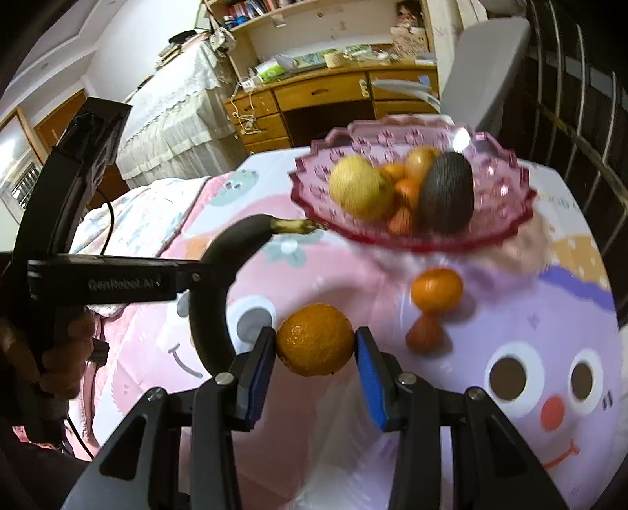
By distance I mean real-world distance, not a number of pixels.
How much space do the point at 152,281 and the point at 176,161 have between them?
1.778 m

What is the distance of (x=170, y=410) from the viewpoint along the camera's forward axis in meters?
0.061

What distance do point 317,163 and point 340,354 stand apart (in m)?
0.248

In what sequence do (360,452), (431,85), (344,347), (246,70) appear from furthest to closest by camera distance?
1. (246,70)
2. (431,85)
3. (360,452)
4. (344,347)

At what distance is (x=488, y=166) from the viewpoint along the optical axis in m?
0.222

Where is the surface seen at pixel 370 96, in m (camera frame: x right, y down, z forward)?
(0.256, -0.803, 0.874)

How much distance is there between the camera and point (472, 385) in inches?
5.63

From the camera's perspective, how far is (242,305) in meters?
0.251

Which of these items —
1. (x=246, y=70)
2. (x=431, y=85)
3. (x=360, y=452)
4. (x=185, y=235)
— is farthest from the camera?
(x=246, y=70)

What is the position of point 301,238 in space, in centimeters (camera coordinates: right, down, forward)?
(-1.6, -3.9, 28.8)

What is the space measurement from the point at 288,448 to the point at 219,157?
5.098 feet

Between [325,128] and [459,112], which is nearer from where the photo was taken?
[459,112]

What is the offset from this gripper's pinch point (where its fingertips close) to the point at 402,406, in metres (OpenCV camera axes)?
(0.028, 0.009, -0.063)

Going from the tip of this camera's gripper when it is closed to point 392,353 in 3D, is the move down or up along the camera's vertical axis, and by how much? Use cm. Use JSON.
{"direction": "down", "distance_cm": 3.1}

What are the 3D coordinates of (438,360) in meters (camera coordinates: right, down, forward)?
(0.100, 0.073, 0.165)

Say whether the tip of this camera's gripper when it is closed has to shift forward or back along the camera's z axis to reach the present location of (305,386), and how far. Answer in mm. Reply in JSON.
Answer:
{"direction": "forward", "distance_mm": 55}

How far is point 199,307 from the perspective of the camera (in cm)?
15.5

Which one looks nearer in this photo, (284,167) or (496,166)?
(496,166)

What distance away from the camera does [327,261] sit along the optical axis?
25.6cm

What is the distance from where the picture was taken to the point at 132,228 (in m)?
0.775

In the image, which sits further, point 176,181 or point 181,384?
point 176,181

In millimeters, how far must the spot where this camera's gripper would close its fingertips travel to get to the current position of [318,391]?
80

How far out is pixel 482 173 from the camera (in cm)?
23.0

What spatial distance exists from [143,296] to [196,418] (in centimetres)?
6.2

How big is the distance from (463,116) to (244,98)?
110.3cm

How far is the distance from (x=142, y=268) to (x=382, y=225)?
21.9cm

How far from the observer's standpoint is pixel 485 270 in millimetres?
196
